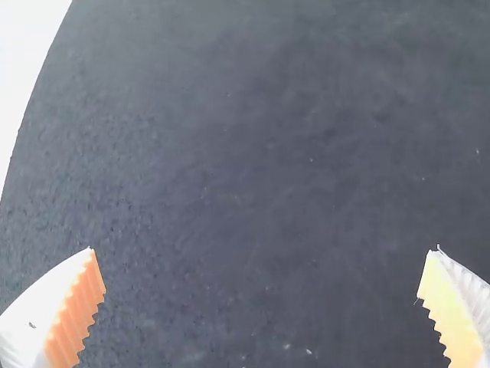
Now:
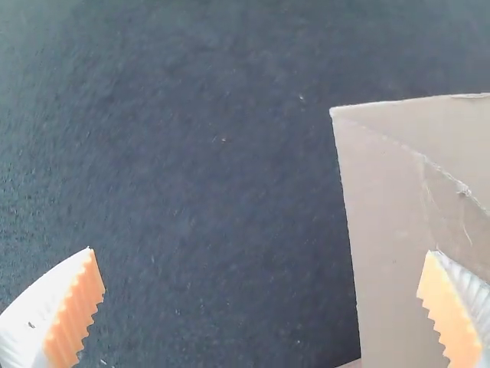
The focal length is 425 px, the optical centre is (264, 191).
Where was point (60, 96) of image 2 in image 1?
[281, 124]
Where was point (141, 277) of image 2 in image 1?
[354, 281]
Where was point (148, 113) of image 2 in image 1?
[363, 150]
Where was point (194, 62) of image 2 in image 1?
[397, 113]
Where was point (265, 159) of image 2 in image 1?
[453, 198]
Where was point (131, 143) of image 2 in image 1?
[350, 173]
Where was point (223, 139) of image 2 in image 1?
[423, 179]
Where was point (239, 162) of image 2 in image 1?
[434, 198]
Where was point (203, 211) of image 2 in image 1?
[407, 233]
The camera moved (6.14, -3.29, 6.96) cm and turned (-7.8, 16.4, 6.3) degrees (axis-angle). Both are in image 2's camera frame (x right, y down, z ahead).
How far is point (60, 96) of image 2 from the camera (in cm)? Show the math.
Match in image 1: (281, 124)
Lens distortion: too large to triangulate
Depth by eye ≈ 29.5 cm
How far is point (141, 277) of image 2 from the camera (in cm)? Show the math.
Match in image 1: (354, 281)
Lens distortion: too large to triangulate
Depth by eye ≈ 25.7 cm
